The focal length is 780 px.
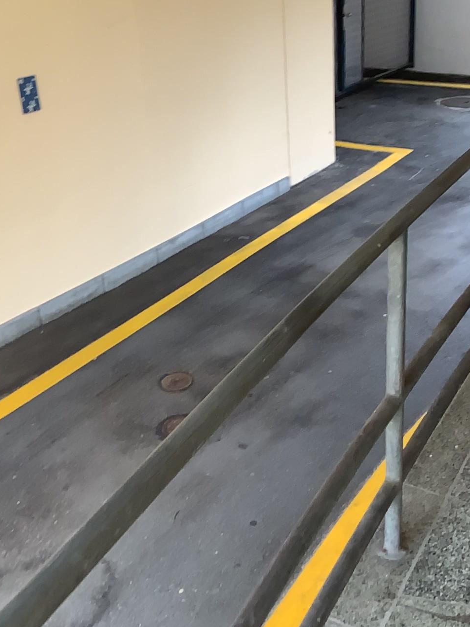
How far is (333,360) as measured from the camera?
15.3 feet

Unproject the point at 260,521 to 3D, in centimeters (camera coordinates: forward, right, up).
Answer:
(356, 11, -92)

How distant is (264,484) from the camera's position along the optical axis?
3.76 m

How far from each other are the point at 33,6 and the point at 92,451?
2.78 metres

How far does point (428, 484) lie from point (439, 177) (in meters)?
0.93

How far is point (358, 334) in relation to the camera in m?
4.96

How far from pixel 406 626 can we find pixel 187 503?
6.31ft

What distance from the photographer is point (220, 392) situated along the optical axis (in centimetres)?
103

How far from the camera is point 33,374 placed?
192 inches

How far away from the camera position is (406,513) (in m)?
2.23

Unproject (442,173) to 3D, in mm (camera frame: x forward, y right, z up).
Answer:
(1927, 520, 349)

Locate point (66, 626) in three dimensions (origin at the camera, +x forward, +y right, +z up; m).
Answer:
(3.07, -0.64, -1.20)

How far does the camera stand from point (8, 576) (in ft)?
11.1

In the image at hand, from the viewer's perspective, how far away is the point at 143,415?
4411 millimetres

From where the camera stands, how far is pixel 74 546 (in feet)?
2.70
